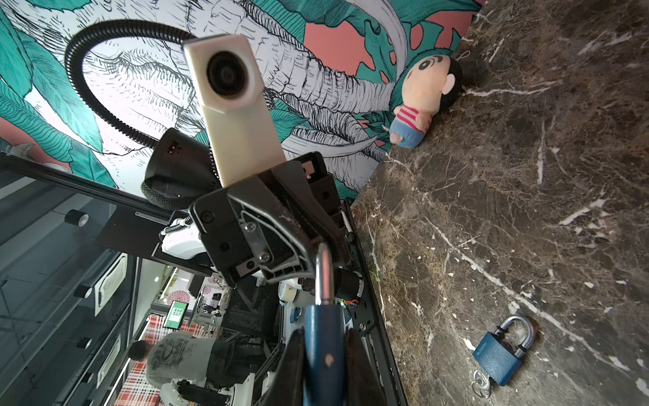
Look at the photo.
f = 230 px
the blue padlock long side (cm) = 7.2
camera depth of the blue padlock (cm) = 24.9
